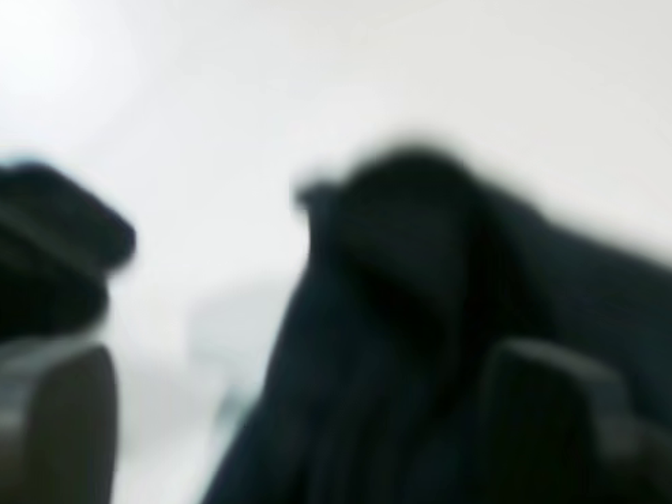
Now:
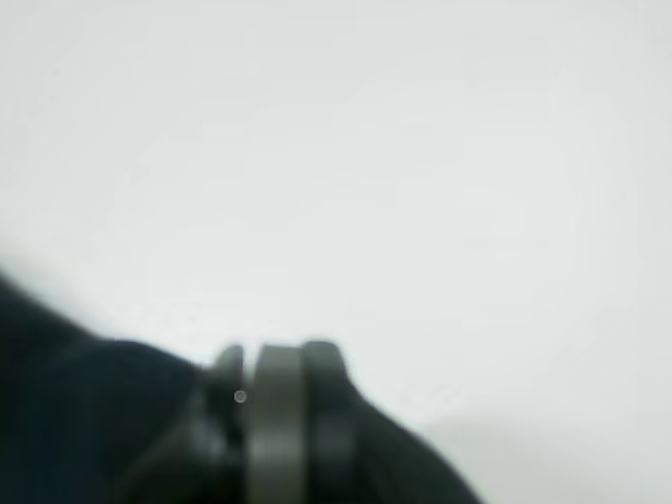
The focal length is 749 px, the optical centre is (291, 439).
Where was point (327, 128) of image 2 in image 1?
out of view
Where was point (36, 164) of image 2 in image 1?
[671, 183]
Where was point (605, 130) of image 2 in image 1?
out of view
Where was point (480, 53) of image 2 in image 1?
out of view
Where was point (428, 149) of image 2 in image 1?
out of view
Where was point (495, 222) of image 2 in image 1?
out of view
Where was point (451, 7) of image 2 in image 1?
out of view
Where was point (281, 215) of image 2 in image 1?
out of view
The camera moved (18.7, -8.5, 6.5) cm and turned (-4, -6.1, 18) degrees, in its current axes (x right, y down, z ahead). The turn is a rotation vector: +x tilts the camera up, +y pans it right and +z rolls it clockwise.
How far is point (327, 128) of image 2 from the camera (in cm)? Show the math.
Match in image 1: out of view, so can't triangulate
Depth by eye ≈ 15.2 cm
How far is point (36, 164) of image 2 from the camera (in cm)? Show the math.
Match in image 1: (671, 183)
Lens distortion: small
Without the rotation = (671, 183) rotated by (4, 6.1, -18) degrees = (673, -22)
Disparity in x = 673 - 36 = 637 px
Pixels from centre = 673 - 291 = 382 px
Depth = (focal length · move right - pixels from centre · move ahead) / disparity = (749 · 18.7 - 382 · 6.5) / 637 = (14006.3 - 2483) / 637 = 11523.3 / 637 = 18.1 cm
